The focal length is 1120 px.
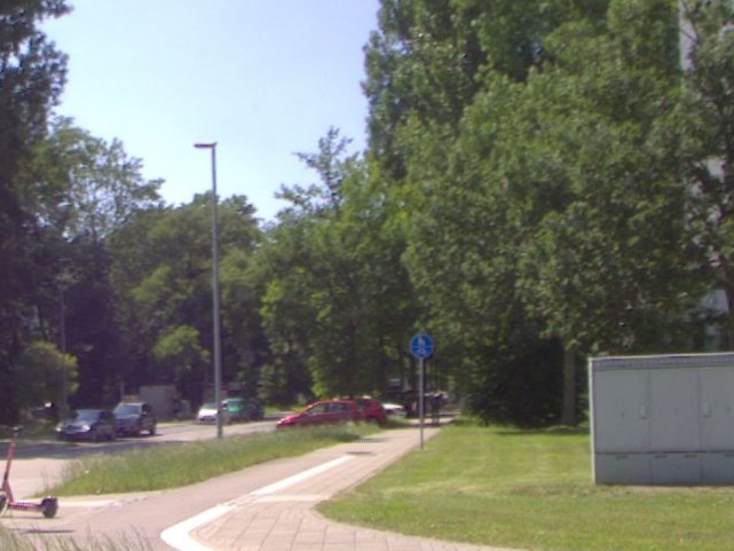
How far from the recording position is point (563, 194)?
27.8 metres

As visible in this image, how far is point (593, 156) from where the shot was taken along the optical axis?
25.3m

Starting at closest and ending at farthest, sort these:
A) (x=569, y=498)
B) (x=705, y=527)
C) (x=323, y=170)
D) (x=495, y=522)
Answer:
(x=705, y=527) < (x=495, y=522) < (x=569, y=498) < (x=323, y=170)

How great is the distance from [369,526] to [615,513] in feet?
8.62

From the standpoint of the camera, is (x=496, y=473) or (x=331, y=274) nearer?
(x=496, y=473)

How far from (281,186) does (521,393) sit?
1730 cm

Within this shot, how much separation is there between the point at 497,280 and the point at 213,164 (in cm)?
1267

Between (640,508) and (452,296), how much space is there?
27.7m

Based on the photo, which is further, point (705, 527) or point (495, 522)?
point (495, 522)

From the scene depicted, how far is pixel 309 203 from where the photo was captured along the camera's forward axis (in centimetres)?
5495

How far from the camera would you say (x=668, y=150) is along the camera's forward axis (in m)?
25.6

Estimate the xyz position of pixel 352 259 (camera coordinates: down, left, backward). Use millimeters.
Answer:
(-669, 842, -53855)

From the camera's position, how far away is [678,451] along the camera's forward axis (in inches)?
611

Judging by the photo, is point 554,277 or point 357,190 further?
point 357,190

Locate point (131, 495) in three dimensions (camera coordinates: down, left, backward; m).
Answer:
(3.44, 3.84, -17.89)

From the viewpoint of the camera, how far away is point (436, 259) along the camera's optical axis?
41.6 meters

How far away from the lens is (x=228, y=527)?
492 inches

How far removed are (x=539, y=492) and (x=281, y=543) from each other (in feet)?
18.2

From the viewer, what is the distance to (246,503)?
15334 millimetres

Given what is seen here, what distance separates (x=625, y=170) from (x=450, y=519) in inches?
531

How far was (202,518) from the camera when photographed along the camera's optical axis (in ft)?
44.6

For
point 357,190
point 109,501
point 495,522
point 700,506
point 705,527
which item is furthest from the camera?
point 357,190

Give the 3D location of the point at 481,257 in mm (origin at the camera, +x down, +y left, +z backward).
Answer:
(-512, -3689, -39769)
